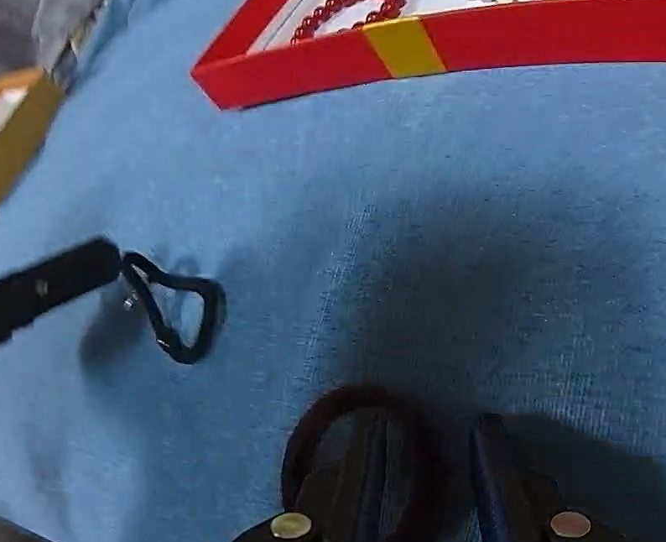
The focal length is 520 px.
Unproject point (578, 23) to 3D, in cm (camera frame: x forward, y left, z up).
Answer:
(14.9, -8.1, 8.8)

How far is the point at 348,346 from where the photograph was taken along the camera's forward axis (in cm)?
15.3

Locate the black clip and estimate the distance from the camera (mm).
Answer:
(177, 318), 206 mm

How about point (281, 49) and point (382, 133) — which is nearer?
point (382, 133)

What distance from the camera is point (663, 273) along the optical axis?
4.45 inches

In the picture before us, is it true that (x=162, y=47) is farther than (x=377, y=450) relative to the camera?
Yes

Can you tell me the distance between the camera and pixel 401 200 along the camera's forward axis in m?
0.17

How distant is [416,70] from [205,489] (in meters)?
0.18

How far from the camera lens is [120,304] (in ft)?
0.78

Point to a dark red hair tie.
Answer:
[411,527]

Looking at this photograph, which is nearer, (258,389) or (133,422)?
(258,389)

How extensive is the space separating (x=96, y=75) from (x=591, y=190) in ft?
1.87

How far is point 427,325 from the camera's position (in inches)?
5.63

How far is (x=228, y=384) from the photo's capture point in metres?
0.17

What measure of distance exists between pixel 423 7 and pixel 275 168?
10.9cm

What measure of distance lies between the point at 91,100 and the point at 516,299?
1.615ft

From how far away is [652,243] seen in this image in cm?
11.9

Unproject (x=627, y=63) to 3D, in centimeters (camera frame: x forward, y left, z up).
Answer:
(15.3, -10.3, 7.7)

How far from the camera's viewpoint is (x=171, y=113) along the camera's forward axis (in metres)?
0.32
